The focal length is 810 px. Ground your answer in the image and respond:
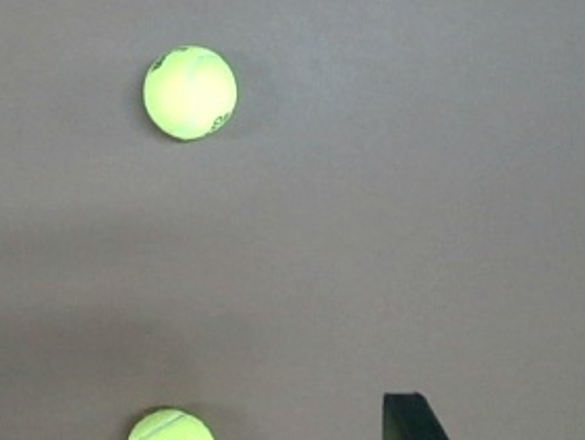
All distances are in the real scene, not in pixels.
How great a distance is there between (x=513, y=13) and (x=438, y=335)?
257 mm

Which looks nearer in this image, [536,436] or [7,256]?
[7,256]

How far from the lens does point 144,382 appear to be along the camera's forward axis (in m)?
0.624

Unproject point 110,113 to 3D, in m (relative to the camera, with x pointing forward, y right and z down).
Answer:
(0.598, -0.139, -0.081)

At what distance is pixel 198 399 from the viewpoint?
2.073 ft

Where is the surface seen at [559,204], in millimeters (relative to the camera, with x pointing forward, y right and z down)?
(656, 206, -14)

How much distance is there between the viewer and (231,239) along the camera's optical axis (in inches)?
24.49

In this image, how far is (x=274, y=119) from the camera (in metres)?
0.617

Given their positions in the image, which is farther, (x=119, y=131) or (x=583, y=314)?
(x=583, y=314)

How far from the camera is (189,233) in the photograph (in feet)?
2.024

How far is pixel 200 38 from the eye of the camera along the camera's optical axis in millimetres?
601

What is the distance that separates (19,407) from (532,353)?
0.398m

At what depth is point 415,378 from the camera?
655 millimetres

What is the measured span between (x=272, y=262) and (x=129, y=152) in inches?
5.45

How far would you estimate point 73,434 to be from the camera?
0.621 meters

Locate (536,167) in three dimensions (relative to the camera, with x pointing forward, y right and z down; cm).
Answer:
(65.0, 18.8, -4.3)

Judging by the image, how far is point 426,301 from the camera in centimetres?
64.9

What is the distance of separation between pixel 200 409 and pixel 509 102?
1.105 feet

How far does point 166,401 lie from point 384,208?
22.3cm

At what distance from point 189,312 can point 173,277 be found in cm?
3.0

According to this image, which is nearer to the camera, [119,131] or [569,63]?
[119,131]
